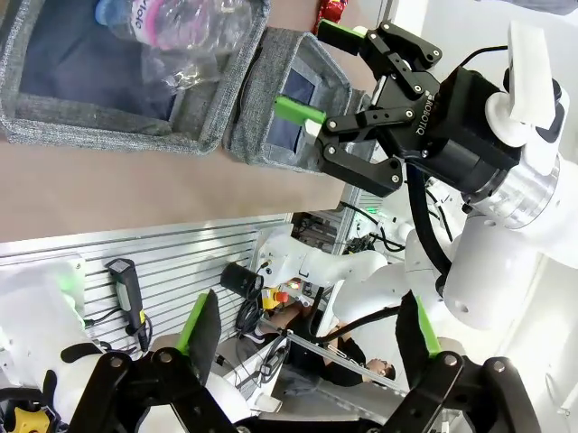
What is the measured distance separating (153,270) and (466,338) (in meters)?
3.58

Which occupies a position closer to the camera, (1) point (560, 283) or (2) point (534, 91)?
(2) point (534, 91)

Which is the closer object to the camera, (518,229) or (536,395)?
(518,229)

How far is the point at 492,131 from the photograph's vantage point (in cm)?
18.6

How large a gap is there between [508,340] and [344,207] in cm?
260.7

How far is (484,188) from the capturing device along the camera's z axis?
8.71 inches

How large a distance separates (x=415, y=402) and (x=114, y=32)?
38.3cm

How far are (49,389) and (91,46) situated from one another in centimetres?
37.8

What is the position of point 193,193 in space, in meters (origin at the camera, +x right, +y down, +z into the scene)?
(-0.155, -0.043, 0.499)

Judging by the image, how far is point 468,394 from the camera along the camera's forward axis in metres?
0.09

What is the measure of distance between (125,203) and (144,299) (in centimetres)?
36.7

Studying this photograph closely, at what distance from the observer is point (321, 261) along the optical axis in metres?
1.02

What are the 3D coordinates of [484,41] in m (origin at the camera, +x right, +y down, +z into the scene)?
(1.820, -1.708, 2.397)

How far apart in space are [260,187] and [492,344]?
357.0 cm

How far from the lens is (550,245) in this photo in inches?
9.06

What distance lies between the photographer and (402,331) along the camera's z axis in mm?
134

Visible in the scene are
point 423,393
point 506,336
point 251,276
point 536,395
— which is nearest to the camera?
point 423,393

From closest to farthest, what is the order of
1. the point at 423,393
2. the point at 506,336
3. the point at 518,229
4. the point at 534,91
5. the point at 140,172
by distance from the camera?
the point at 423,393 < the point at 534,91 < the point at 518,229 < the point at 140,172 < the point at 506,336

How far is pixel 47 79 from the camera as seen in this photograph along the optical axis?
0.744 feet

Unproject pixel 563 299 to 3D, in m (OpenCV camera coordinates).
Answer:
(2.368, 0.683, 2.108)

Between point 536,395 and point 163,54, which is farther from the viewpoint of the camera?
point 536,395

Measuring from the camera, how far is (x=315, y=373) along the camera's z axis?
2.69 metres

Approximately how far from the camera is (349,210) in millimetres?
2100
